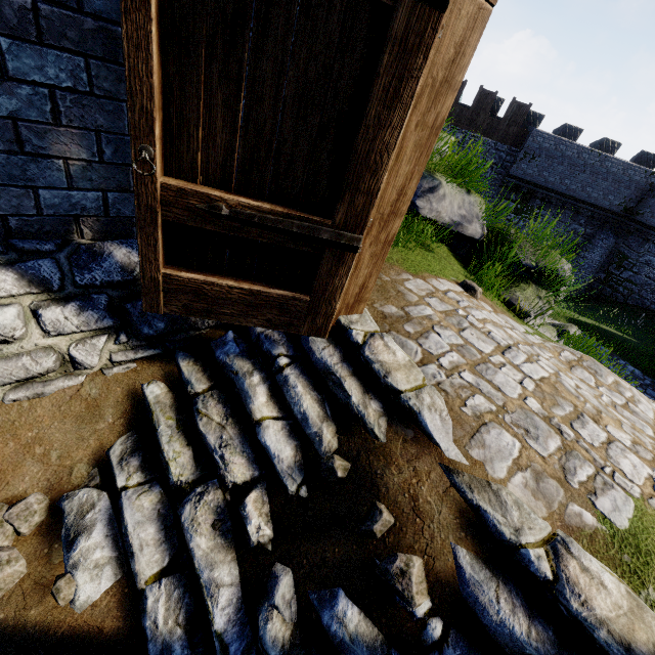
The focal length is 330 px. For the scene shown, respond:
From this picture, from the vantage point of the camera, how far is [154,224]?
191 centimetres

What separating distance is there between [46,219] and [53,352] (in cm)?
90

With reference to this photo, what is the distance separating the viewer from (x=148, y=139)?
164cm

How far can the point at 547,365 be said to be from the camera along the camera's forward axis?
3494mm

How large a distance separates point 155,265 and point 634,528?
3.49 metres

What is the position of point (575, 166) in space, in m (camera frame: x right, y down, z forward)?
(15.00, -9.74, 19.80)

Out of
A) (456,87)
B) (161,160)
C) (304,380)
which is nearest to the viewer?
(161,160)

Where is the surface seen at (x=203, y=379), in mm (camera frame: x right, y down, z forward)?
(-1015, 422, 2674)

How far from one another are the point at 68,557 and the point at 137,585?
446 mm

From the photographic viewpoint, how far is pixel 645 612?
1705 millimetres

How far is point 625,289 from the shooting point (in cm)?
2186

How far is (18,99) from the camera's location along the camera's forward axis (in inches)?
70.6

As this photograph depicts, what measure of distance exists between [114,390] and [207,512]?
3.92 ft

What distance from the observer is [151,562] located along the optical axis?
1980 mm

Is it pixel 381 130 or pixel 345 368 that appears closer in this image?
pixel 381 130

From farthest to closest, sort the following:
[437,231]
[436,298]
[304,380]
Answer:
[437,231]
[436,298]
[304,380]

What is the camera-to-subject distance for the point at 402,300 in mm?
3578

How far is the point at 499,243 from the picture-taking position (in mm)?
6320

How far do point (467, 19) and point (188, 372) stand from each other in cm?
289

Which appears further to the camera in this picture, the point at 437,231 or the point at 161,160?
the point at 437,231

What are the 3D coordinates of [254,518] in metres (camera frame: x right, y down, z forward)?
(-0.46, 1.19, 2.05)

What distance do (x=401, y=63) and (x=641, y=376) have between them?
16766mm

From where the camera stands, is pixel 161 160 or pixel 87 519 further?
pixel 87 519
